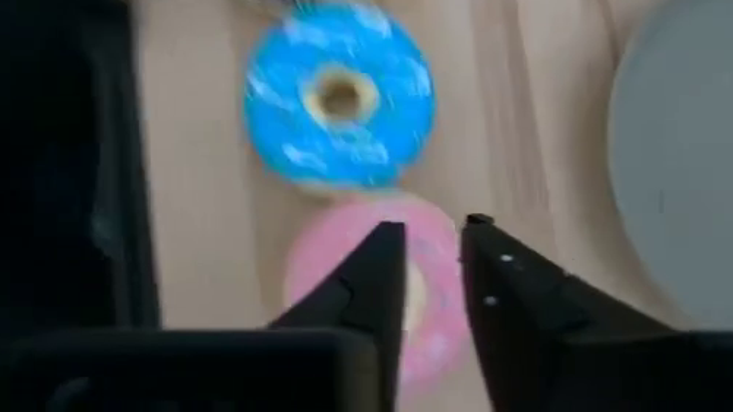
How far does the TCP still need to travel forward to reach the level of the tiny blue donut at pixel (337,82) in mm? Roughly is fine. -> 106mm.
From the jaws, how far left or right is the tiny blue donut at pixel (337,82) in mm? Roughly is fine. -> Left by 32mm.
